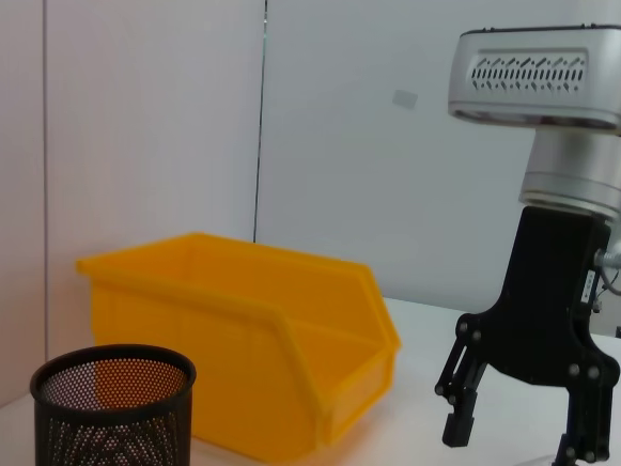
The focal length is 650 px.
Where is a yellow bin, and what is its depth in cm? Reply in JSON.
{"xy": [288, 335], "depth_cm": 41.9}
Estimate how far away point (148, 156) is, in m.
0.653
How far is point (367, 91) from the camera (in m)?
0.858
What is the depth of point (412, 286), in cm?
88.2
